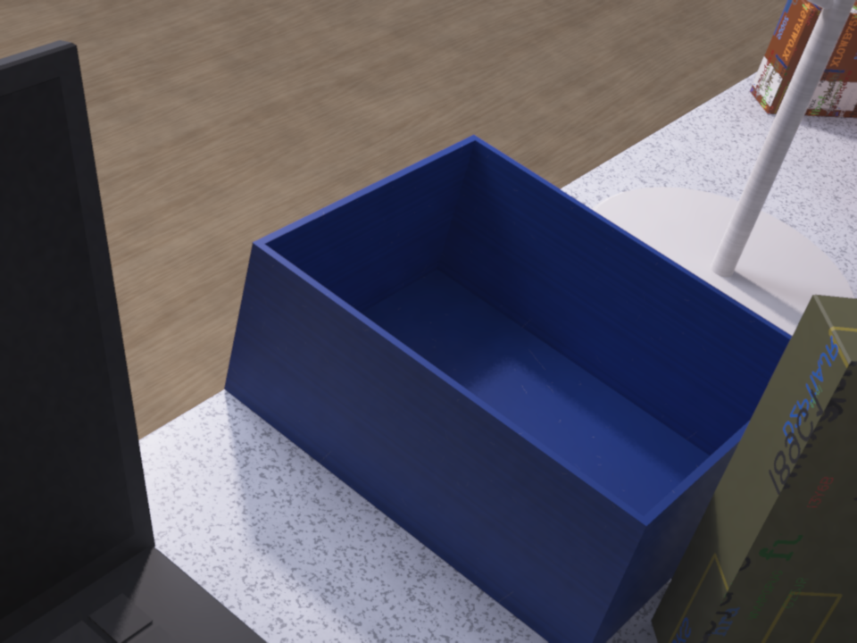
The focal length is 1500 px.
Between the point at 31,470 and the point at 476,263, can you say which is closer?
the point at 31,470

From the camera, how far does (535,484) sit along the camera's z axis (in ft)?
1.83

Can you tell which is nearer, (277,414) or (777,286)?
(277,414)

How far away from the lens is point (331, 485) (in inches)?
24.66

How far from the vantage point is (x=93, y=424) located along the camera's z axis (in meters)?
0.53

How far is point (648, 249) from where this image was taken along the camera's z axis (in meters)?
0.67

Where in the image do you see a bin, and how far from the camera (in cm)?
(530, 350), 72.2 cm

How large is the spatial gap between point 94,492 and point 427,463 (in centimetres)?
13.2

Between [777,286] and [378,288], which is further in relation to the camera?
[777,286]

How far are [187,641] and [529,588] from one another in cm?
13.5

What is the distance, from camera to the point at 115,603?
53.8cm

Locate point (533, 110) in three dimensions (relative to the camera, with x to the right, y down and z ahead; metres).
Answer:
(0.166, -0.334, 2.371)

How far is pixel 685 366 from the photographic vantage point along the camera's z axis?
26.83 inches

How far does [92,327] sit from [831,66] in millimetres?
607

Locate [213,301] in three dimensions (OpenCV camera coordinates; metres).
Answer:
(-0.262, -0.024, 1.829)

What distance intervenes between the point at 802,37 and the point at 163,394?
3.118 feet

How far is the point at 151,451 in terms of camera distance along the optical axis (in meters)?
0.62

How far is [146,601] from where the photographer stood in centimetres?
54.3
